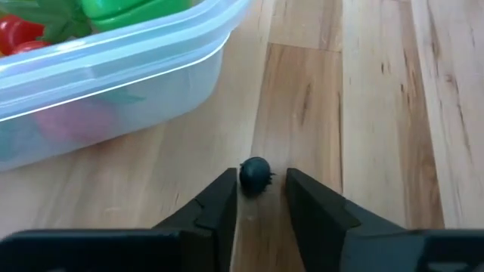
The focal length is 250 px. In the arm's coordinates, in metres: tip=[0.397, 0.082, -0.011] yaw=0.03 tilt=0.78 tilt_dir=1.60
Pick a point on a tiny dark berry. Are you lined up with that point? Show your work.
Tiny dark berry: at (254, 174)
Spot straight below the gripper: (266, 181)
Offset right in the picture ≈ -0.006 m
Offset up in the picture ≈ 0.001 m
Picture right, in the arm's axes = (cos(yaw), sin(yaw)) = (cos(0.03), sin(0.03)) = (1.000, 0.030)
Picture up, in the arm's axes = (-sin(yaw), cos(yaw)) = (-0.030, 1.000)
Move = offset right · picture right + offset up · picture up = -0.006 · (1.000, 0.030) + 0.001 · (-0.030, 1.000) = (-0.006, 0.001) m
Goal = tip + move = (0.397, 0.082) + (-0.006, 0.001) = (0.391, 0.083) m
Length of the move = √((-0.006)² + 0.001²) = 0.006 m
Lined up (within 0.02 m)? 0.006 < 0.02, so yes
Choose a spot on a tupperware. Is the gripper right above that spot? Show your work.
Tupperware: at (94, 87)
Spot straight below the gripper: (266, 181)
Offset right in the picture ≈ -0.049 m
Offset up in the picture ≈ 0.009 m
Picture right, in the arm's axes = (cos(yaw), sin(yaw)) = (cos(0.03), sin(0.03)) = (1.000, 0.030)
Picture up, in the arm's axes = (-sin(yaw), cos(yaw)) = (-0.030, 1.000)
Move = offset right · picture right + offset up · picture up = -0.049 · (1.000, 0.030) + 0.009 · (-0.030, 1.000) = (-0.049, 0.008) m
Goal = tip + move = (0.397, 0.082) + (-0.049, 0.008) = (0.348, 0.090) m
Length of the move = √((-0.049)² + 0.008²) = 0.050 m
Lined up (within 0.02 m)? 0.050 ≥ 0.02, so no
